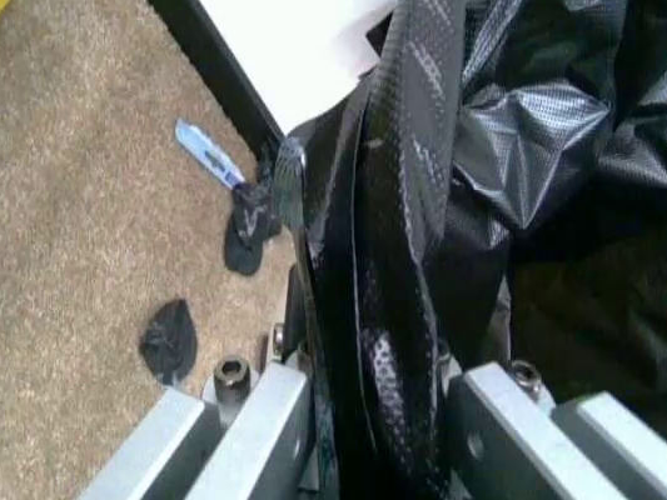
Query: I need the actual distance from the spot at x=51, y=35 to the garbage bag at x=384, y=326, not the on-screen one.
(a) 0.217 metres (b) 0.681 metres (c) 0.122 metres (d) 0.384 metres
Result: (d)
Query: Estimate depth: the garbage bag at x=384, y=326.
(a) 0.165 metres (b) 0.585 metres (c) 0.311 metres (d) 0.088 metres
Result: (d)
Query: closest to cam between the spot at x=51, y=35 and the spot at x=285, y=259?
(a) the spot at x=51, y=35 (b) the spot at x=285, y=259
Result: (a)
